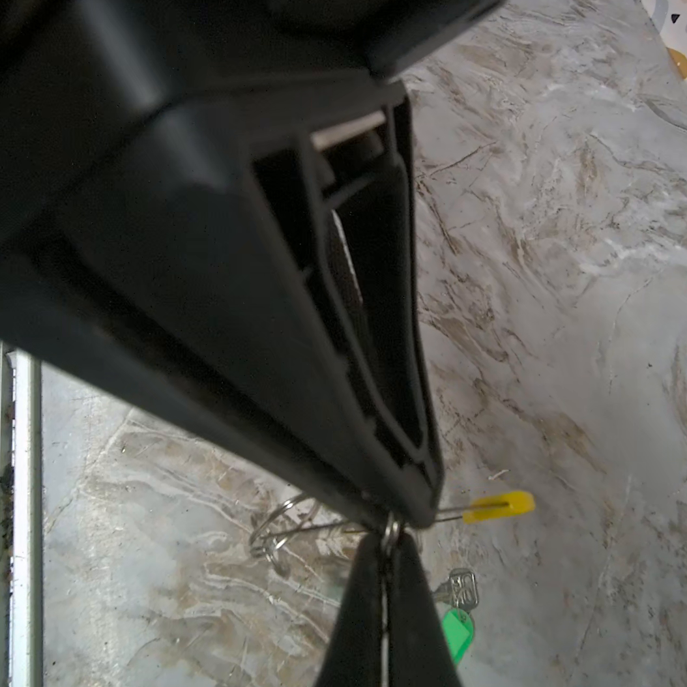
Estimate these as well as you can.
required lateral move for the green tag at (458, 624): right
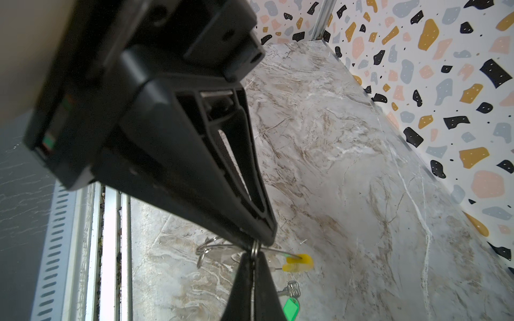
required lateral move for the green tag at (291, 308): right
